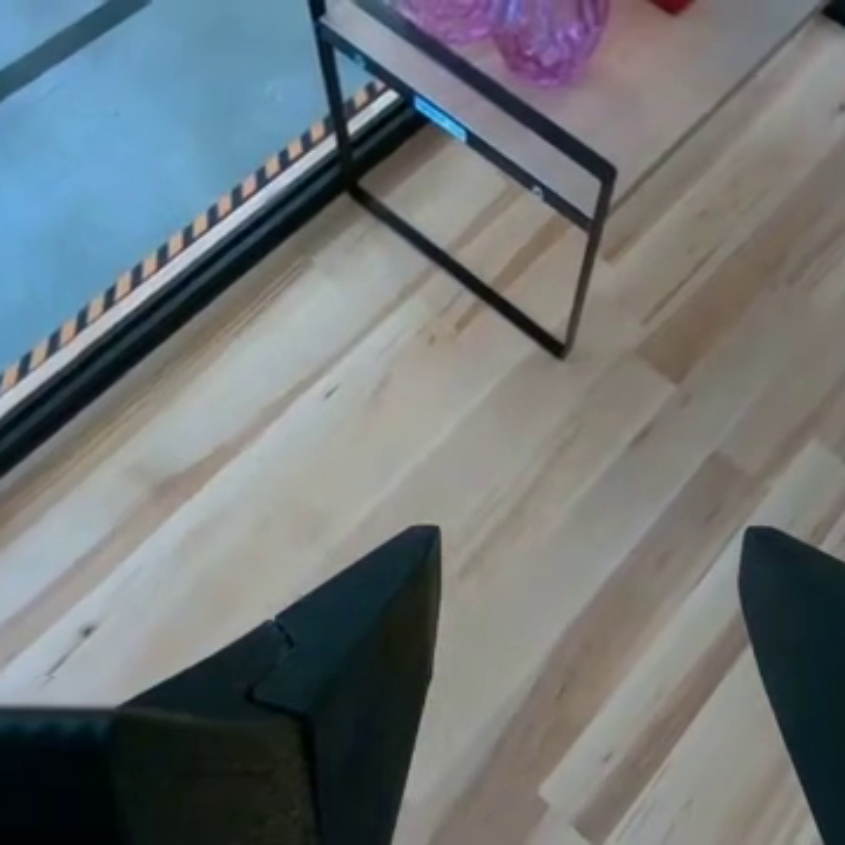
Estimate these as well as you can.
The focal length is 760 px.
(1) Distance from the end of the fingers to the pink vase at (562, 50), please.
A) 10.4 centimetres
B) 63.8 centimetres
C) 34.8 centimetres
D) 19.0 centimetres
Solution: C)
